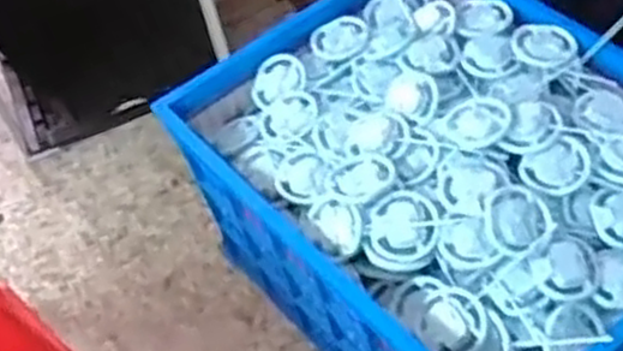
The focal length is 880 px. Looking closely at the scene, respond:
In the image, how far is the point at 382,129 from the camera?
1.380m

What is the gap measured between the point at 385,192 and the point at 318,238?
123 mm

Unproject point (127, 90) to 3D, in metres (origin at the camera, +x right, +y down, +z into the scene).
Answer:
(-0.425, -0.196, 2.101)

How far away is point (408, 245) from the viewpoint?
1.257 metres

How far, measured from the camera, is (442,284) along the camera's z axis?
1.263 m

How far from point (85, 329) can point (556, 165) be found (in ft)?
3.114

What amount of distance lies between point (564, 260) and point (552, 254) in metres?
0.020

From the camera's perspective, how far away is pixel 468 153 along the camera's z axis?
52.10 inches

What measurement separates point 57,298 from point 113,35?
0.627 meters

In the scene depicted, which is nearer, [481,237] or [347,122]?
[481,237]

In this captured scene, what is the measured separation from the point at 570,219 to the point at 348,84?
17.92 inches

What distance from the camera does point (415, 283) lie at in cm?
128.6

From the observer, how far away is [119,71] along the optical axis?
6.845 feet

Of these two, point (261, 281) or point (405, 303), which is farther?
point (261, 281)

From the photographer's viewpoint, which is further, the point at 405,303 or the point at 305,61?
the point at 305,61

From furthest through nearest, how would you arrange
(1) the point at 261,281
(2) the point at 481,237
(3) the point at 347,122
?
(1) the point at 261,281 → (3) the point at 347,122 → (2) the point at 481,237

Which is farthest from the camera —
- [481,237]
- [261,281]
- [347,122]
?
[261,281]

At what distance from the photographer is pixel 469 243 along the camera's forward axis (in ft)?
4.120

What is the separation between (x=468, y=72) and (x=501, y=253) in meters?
0.354

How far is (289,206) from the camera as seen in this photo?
139.3 cm

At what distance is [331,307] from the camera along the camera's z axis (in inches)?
54.48

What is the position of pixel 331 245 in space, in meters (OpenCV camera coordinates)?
(0.031, 0.104, 1.309)

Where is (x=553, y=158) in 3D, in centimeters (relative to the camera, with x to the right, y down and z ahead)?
(36.2, -2.6, 129.5)
